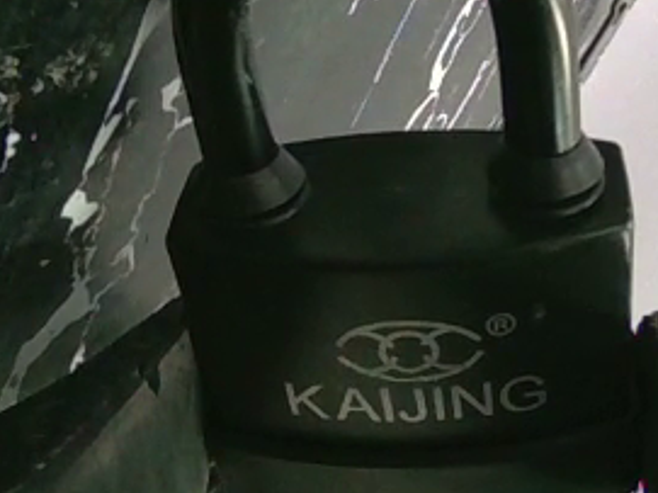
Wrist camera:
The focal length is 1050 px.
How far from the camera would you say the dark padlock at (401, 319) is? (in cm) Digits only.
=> 11.6
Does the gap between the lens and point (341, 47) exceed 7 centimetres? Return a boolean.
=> true
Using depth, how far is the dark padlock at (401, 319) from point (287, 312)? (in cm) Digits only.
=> 1.3
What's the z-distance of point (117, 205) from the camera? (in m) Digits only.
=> 0.130
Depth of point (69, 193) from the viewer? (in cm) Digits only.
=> 11.8
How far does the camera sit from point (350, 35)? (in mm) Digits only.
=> 170
